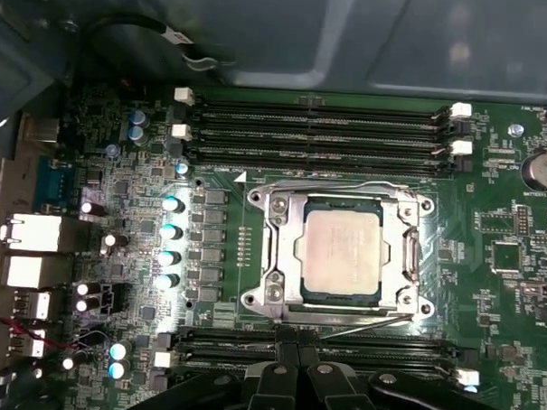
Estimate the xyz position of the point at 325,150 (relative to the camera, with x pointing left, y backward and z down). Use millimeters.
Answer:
(-29, -198, -30)

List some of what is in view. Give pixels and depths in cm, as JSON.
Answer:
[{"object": "green motherboard", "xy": [491, 209], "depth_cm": 19.7}]

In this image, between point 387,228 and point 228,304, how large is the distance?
9.4 centimetres

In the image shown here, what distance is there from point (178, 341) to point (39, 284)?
0.070 m

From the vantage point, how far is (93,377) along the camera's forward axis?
0.609ft

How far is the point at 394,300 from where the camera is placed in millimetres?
184

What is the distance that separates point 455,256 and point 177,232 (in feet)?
0.497

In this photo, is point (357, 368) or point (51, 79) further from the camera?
point (357, 368)

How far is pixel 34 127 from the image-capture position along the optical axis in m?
0.175

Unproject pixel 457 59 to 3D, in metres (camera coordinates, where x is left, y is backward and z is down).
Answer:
(-0.088, -0.169, -0.070)

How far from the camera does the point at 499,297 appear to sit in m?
0.192

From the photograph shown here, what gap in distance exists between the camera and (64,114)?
0.197 m

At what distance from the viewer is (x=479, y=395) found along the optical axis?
0.609 ft

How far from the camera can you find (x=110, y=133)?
0.661 feet

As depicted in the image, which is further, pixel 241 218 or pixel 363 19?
pixel 241 218

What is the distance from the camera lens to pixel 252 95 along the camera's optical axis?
0.670ft

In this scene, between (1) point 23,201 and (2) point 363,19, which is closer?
(2) point 363,19

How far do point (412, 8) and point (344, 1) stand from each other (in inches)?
1.04
